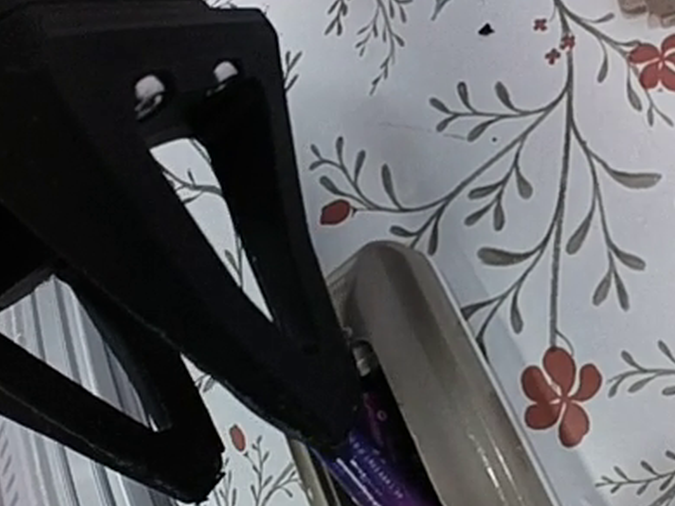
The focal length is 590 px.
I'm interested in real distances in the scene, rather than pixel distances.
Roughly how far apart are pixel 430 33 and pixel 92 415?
0.413 ft

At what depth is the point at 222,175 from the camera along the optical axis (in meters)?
0.112

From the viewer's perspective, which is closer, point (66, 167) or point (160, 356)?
point (66, 167)

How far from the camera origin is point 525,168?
0.125m

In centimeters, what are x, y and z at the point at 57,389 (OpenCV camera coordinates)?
(-5.5, 2.6, 10.4)

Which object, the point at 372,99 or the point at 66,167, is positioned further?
the point at 372,99

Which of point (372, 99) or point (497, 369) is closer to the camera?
point (497, 369)

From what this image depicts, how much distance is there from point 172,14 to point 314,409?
0.068 metres

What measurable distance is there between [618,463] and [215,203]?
0.488 feet

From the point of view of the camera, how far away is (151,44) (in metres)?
0.080

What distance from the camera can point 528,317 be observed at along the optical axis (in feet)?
0.381

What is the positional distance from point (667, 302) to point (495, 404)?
0.038 meters

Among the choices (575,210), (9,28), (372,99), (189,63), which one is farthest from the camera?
(372,99)

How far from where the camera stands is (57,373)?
0.106 meters

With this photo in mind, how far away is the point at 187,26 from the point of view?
0.088 m

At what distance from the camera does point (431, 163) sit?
0.465 feet

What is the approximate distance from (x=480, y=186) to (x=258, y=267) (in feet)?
0.181

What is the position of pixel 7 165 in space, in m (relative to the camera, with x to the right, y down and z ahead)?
(-0.041, -0.011, 0.066)

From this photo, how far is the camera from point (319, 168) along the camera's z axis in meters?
0.168

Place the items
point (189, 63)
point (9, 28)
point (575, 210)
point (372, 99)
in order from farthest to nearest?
1. point (372, 99)
2. point (575, 210)
3. point (189, 63)
4. point (9, 28)

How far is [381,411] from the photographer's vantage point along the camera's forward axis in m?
0.110

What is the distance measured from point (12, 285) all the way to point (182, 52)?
59 mm

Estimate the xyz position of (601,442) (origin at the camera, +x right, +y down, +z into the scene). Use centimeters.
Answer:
(4.9, 3.6, 10.0)
